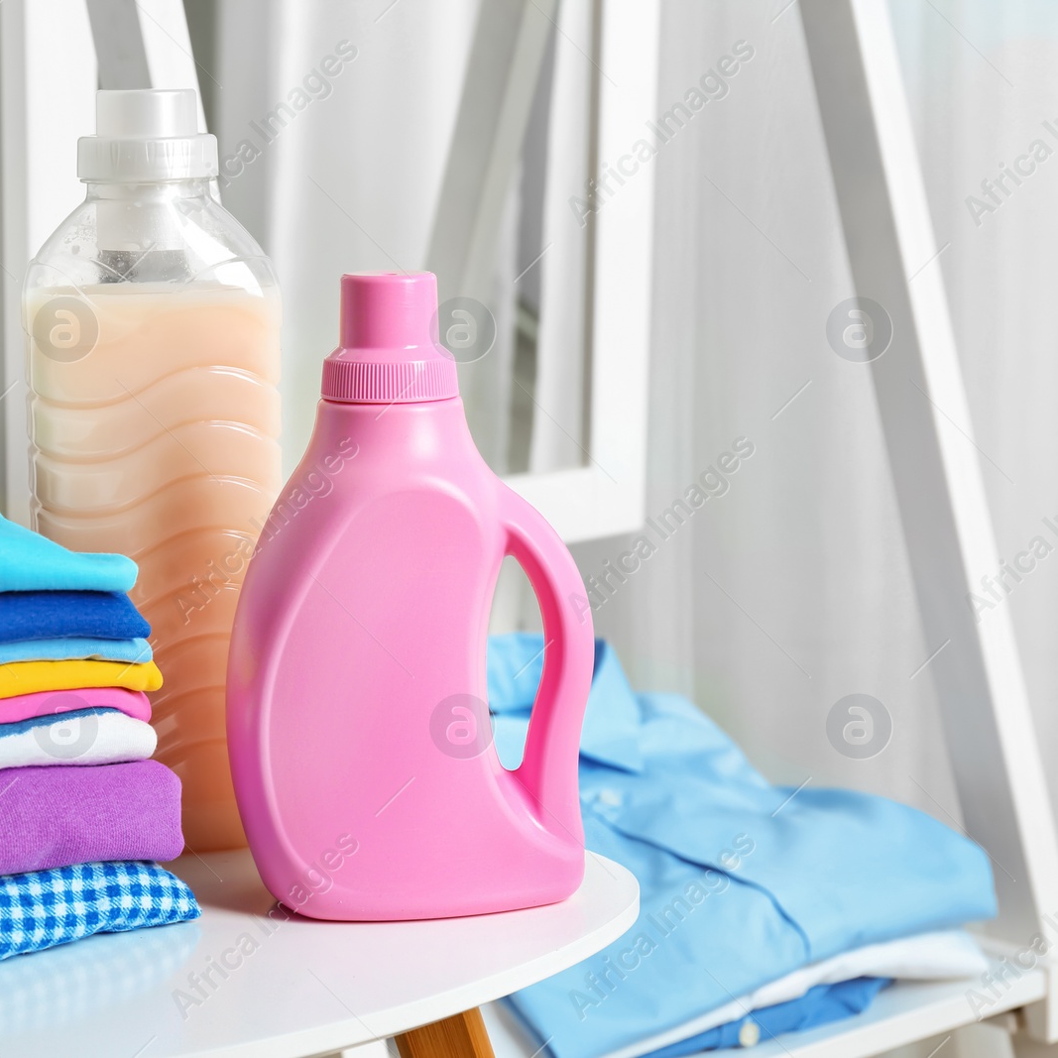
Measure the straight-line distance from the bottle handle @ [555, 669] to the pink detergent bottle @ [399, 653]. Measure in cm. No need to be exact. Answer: Around 7 cm, point to point.
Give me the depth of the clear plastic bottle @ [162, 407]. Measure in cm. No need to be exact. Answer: Close to 84 cm.
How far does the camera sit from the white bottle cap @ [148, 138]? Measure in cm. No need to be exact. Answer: The white bottle cap @ [148, 138] sits about 84 cm away.
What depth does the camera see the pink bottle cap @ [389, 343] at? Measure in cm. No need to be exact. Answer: I'd say 79 cm.
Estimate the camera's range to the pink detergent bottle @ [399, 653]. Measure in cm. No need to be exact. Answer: 78 cm or so.
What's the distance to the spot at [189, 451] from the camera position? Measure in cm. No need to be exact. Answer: Roughly 85 cm.
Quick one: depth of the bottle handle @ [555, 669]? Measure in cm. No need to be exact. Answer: Looks like 81 cm.
